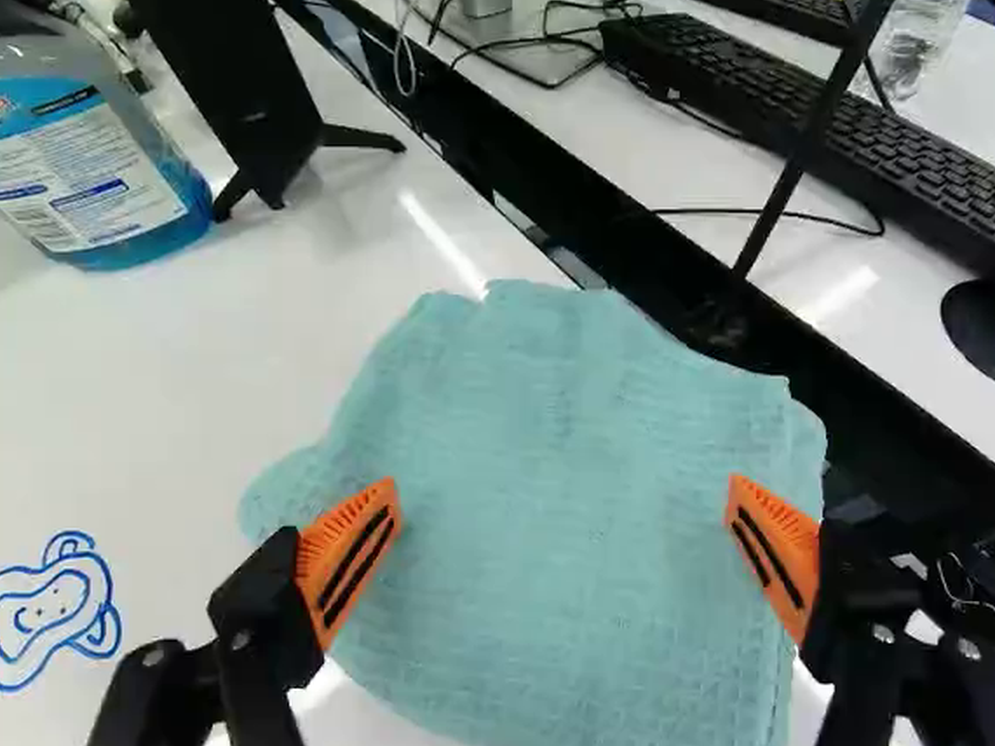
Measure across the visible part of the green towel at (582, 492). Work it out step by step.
True size ≈ 19.7 cm
Opposite edges: (459, 737), (663, 333)
Apparent size = √((663 − 459)² + (737 − 333)²) = 453 px
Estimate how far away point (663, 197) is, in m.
0.315
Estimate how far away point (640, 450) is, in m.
0.196
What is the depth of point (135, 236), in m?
0.272
